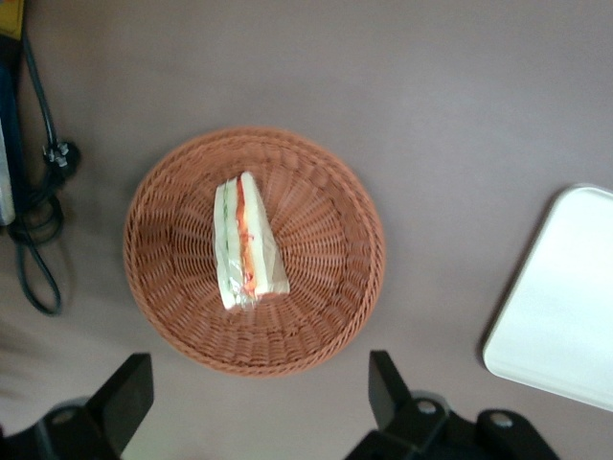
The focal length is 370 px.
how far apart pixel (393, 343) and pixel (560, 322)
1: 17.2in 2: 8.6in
2
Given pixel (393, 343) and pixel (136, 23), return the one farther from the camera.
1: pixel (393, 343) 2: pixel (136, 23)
1
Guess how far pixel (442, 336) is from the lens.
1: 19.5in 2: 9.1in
1
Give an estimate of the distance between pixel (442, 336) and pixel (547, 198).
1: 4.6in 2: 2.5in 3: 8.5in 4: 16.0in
3
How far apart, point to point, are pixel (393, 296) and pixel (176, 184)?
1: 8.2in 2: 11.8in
2
